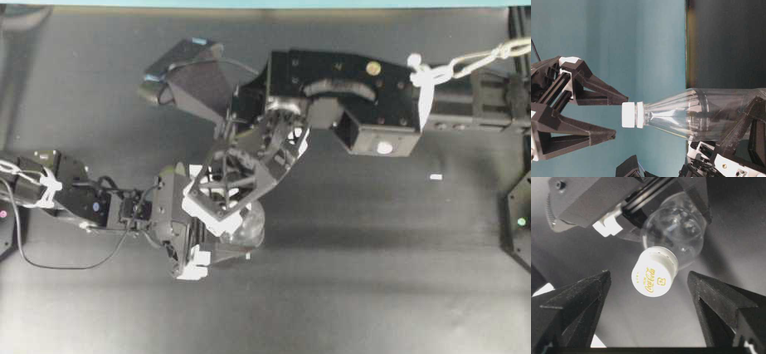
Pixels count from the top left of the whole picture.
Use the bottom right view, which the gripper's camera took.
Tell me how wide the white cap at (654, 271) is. ~1.2 in.
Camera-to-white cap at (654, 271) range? ~6.8 in.
